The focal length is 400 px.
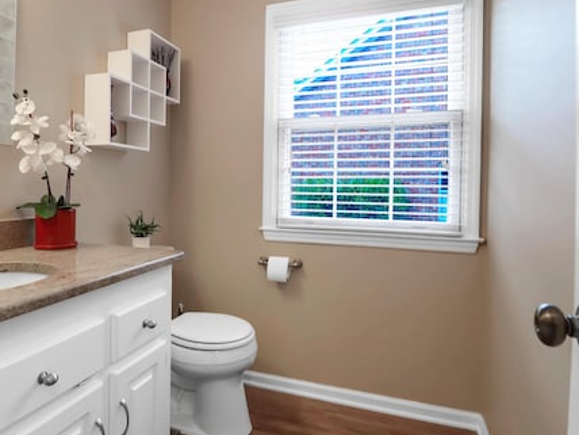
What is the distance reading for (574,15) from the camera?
99 cm

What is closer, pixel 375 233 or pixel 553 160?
pixel 553 160

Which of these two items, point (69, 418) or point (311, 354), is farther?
point (311, 354)

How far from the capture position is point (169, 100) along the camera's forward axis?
2136 mm

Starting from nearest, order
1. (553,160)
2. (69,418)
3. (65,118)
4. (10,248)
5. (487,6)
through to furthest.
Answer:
(69,418) → (553,160) → (10,248) → (65,118) → (487,6)

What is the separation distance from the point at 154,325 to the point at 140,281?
164mm

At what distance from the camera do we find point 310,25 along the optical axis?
2176 mm

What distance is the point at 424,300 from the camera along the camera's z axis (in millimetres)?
2133

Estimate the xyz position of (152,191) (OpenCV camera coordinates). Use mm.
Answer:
(-807, -150, 2242)

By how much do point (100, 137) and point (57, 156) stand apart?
37 centimetres

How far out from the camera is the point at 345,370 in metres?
2.24

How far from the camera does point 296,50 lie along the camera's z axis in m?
2.21

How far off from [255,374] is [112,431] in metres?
1.34

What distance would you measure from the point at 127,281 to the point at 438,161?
5.28 ft

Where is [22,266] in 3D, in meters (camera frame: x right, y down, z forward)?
(-0.82, 0.15, 1.14)

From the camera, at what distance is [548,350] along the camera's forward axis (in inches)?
45.9

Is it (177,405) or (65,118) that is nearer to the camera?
(65,118)

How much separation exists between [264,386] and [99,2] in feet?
7.21

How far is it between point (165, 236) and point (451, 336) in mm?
1642

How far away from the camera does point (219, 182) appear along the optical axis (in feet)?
7.68

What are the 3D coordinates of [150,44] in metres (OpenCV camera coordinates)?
(-0.74, -0.92, 1.99)

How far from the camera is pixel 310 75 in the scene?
7.24ft

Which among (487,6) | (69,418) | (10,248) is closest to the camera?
(69,418)
